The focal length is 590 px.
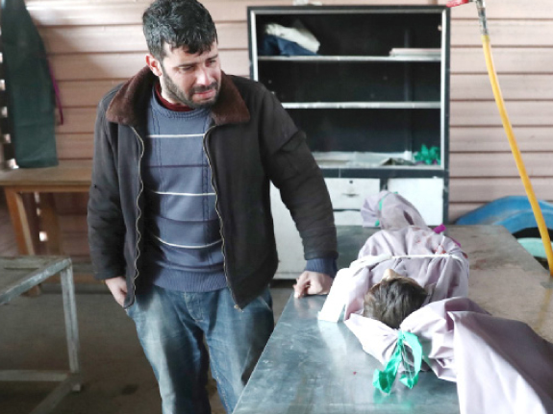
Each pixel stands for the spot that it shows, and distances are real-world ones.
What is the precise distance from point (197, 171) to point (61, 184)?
2.56 meters

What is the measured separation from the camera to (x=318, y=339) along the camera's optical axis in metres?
1.58

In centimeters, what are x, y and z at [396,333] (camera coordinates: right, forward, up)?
(28, 139, -30)

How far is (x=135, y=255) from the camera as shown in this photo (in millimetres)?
1790

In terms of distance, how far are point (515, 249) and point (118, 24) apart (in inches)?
132

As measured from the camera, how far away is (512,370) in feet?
3.93

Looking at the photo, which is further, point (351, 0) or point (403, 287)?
point (351, 0)

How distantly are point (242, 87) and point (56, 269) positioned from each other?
1342 mm

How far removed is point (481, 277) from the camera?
6.81ft

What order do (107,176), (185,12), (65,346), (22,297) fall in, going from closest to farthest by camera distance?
(185,12), (107,176), (65,346), (22,297)

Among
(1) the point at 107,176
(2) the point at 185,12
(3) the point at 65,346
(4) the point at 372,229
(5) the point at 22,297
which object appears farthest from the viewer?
(5) the point at 22,297

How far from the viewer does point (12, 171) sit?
14.2ft

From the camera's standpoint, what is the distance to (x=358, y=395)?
1.28 m

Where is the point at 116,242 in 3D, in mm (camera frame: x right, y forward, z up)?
(-516, 1921, -115)

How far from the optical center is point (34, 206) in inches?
186

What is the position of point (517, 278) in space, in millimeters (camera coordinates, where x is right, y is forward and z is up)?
(835, 2055, -246)

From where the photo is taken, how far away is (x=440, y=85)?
400 centimetres

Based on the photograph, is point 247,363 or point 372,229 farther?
point 372,229

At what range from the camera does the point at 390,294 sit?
1508 mm

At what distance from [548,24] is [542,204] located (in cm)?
130

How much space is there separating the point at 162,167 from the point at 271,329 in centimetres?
63

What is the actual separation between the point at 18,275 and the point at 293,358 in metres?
1.44
